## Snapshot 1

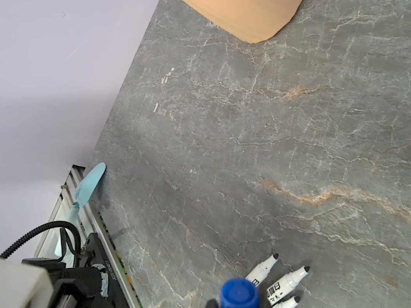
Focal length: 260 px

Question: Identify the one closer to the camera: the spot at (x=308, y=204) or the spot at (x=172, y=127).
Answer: spot at (x=308, y=204)

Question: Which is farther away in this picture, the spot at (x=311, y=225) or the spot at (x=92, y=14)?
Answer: spot at (x=92, y=14)

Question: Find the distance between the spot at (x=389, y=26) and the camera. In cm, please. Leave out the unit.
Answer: 22.8

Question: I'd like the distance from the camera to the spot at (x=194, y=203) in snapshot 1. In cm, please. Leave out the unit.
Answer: 35.7

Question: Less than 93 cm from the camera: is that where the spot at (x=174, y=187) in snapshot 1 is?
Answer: yep

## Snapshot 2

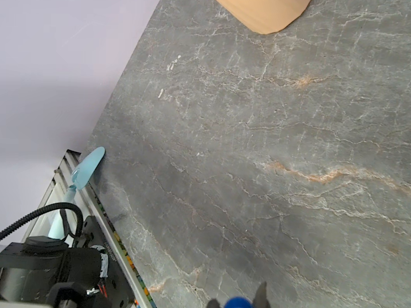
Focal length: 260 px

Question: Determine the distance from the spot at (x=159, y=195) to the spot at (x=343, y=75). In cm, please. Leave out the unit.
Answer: 30.1

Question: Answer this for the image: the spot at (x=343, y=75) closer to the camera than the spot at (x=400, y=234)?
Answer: nope

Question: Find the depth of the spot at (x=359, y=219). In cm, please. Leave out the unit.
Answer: 22.8

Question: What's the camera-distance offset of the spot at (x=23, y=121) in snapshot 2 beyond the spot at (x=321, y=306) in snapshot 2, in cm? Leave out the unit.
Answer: 37.3

